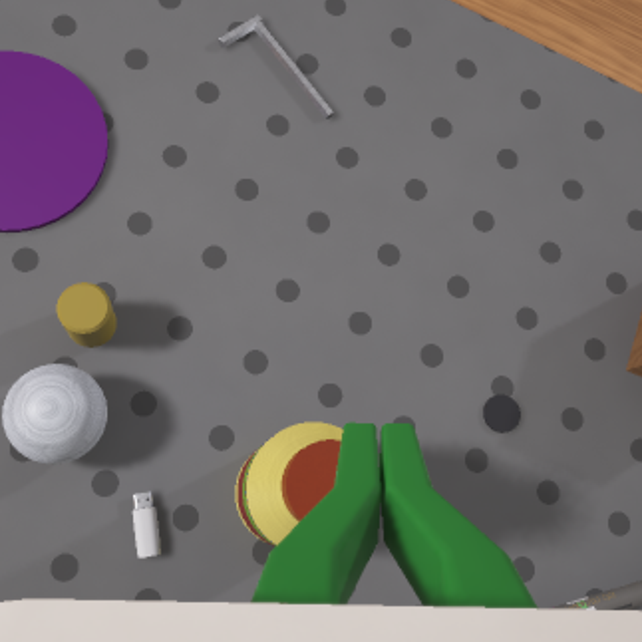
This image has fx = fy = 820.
Prompt: Measure the bottle at (291, 485) to the ball at (54, 414), straight line. I need it in cm. Number only.
Response: 11.7

Prompt: Compute the depth of the ball at (54, 414) in camera coordinates. I need it in cm. Number only.
Response: 33.1

Prompt: Quick one: depth of the cylinder at (86, 315) in cm? Number only.
Response: 35.1

